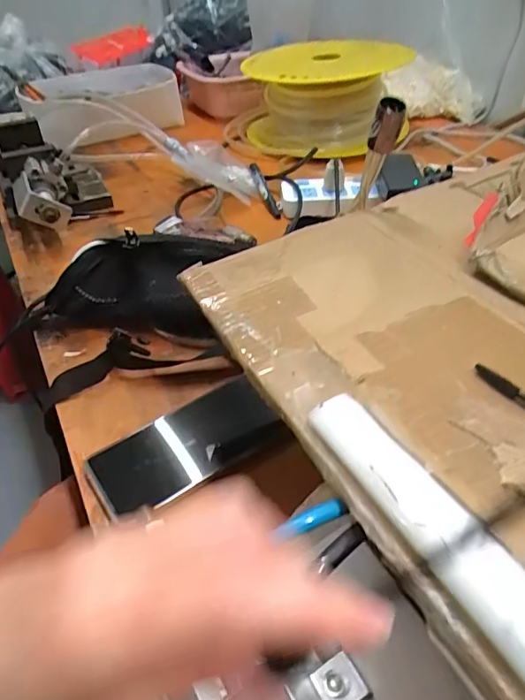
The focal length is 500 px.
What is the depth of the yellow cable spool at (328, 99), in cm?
87.5
